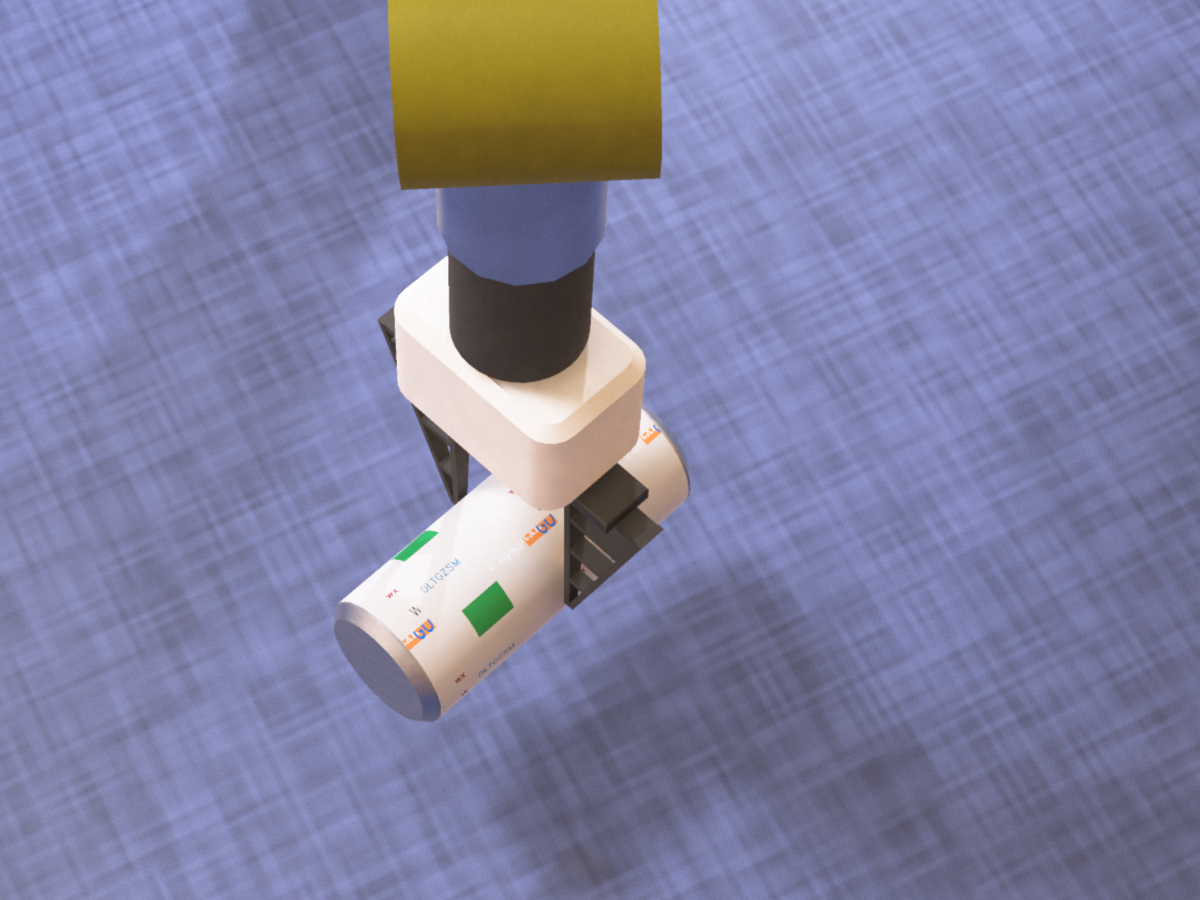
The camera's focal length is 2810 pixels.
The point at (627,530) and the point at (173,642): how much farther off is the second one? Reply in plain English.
My estimate is 7.6 inches.
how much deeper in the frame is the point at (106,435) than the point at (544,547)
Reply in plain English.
Roughly 6.4 inches farther from the camera.
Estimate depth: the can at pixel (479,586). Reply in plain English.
Maybe 38.1 inches.
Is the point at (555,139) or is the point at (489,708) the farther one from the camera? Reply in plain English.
Farther: the point at (489,708)
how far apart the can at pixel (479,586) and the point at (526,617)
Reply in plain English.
Approximately 0.9 inches.
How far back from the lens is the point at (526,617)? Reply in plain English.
Somewhere near 38.5 inches.
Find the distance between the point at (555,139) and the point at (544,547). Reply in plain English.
Somewhere around 10.3 inches.
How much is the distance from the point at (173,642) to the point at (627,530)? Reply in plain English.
Best guess: 10.5 inches.
